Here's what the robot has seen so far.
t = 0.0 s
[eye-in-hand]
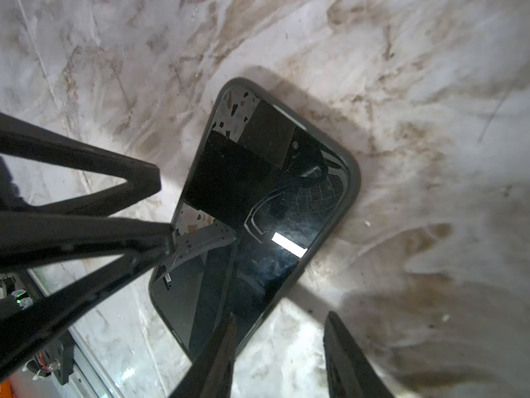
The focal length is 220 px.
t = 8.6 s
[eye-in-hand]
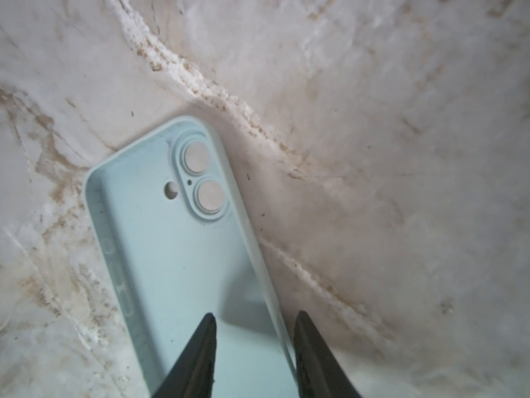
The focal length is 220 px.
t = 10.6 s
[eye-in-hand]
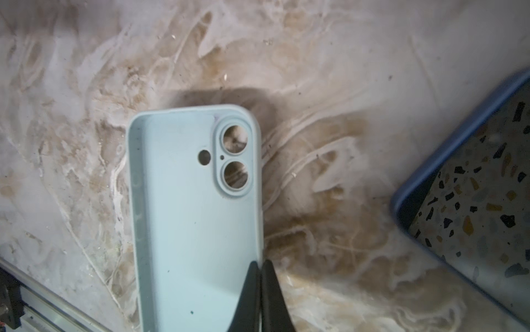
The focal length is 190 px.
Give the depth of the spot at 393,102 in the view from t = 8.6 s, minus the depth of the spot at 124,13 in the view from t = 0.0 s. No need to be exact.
-65mm.
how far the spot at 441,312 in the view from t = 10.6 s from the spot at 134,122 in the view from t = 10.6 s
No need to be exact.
191mm.
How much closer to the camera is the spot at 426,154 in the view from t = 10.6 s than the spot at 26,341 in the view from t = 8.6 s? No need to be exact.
53mm.
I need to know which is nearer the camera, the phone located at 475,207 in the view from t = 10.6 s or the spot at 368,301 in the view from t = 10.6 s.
The phone located at 475,207 in the view from t = 10.6 s.
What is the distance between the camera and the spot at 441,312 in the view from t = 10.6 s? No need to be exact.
88mm.
